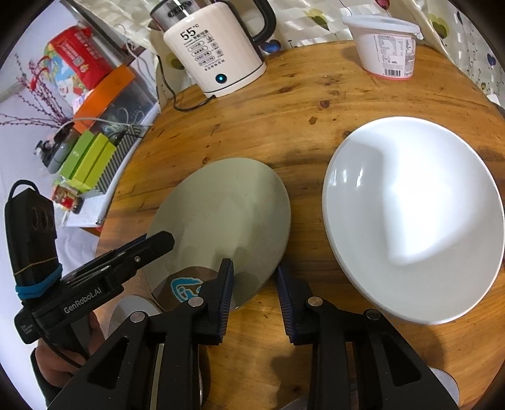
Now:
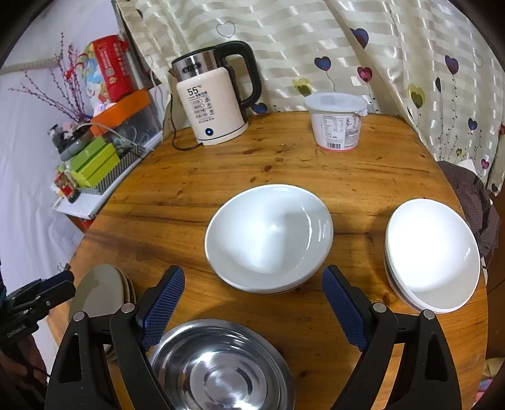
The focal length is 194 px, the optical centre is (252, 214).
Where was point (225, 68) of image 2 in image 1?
[223, 3]
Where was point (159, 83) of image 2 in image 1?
[140, 50]
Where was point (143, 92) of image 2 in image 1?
[123, 69]
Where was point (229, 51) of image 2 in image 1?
out of view
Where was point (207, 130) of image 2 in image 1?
[218, 76]
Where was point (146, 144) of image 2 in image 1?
[143, 121]
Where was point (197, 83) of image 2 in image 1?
[191, 23]
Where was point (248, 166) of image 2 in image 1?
[294, 106]
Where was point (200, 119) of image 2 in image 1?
[206, 66]
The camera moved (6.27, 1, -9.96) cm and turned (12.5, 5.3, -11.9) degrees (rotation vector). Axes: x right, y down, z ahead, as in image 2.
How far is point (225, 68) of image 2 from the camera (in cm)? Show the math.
Match in image 1: (223, 3)
Lens distortion: too large to triangulate
Depth ≈ 34.6 cm
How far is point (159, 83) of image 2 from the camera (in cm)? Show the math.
Match in image 1: (140, 50)
Lens distortion: too large to triangulate
Depth ≈ 57.0 cm
